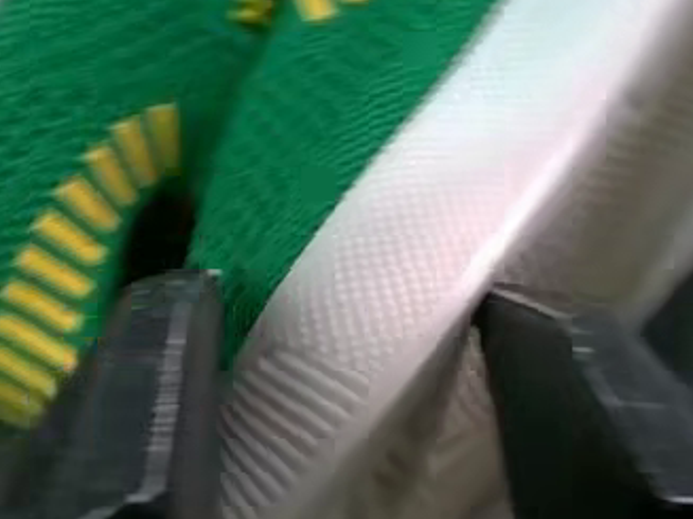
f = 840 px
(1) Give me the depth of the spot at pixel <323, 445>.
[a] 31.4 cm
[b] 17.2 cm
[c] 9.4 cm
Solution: c
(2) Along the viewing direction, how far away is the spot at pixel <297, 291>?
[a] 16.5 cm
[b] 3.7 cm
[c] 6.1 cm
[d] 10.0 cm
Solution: d
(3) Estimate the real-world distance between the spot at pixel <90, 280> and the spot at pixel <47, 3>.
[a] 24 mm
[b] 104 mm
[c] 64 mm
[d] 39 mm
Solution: d
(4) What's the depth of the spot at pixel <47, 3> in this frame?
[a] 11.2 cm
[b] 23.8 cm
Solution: a
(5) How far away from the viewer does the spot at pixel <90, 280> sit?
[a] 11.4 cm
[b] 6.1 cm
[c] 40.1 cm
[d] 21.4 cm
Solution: a
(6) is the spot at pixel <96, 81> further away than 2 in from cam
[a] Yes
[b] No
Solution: a
